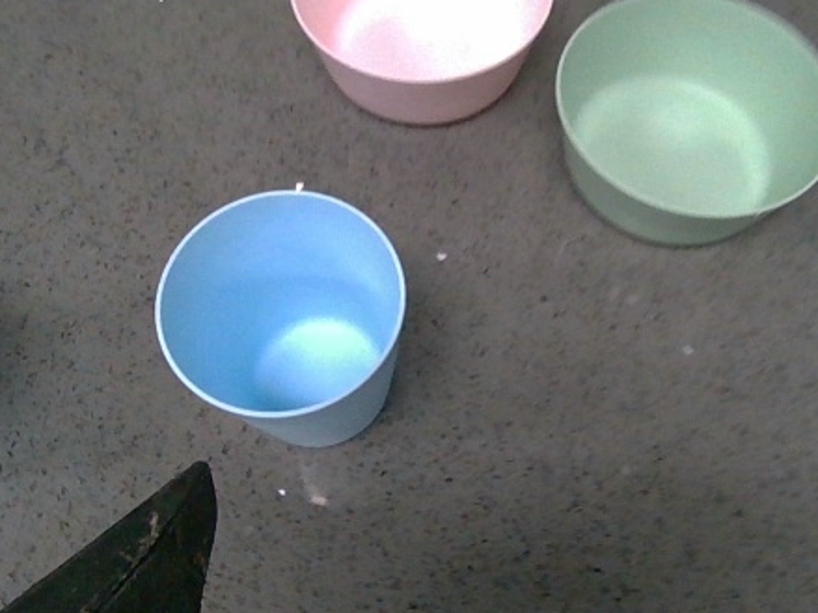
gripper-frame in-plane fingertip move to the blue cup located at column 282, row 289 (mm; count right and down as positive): -71, 62
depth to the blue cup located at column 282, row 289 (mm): 281
